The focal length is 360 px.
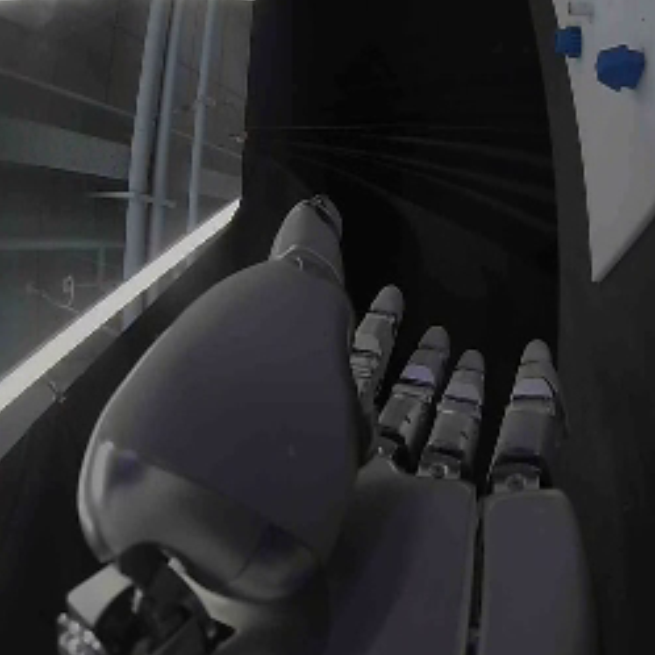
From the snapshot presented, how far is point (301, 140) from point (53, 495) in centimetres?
119.0

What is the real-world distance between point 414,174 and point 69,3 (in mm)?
2237

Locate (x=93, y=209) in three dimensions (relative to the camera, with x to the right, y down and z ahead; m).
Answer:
(-1.537, -0.571, 1.993)

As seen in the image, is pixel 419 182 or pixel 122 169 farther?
pixel 122 169

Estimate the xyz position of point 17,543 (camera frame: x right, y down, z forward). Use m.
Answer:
(-0.616, 0.402, 0.543)

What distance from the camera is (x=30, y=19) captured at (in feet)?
4.177

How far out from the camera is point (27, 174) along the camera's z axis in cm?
152.9

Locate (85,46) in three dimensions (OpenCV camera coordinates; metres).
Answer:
(-1.552, -1.389, 1.656)

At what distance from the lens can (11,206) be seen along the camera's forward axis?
1.486 metres

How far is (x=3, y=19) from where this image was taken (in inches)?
44.53

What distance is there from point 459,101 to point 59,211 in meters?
2.212

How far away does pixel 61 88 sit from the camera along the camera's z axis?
1.592 metres

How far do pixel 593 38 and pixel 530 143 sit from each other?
92.1 cm

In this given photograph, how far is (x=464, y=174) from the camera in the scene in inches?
37.29

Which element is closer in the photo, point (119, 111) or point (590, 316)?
point (590, 316)

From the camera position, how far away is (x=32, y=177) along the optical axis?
5.133ft

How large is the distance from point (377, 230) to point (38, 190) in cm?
198.3

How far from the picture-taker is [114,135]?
6.614ft

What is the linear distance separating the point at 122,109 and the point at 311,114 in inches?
65.43

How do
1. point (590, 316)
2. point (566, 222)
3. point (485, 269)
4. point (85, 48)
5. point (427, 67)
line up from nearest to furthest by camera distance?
point (590, 316) → point (566, 222) → point (485, 269) → point (427, 67) → point (85, 48)

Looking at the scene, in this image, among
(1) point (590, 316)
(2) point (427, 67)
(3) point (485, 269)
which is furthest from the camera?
(2) point (427, 67)

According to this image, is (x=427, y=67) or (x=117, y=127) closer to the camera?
(x=427, y=67)

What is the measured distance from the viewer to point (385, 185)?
1031 millimetres
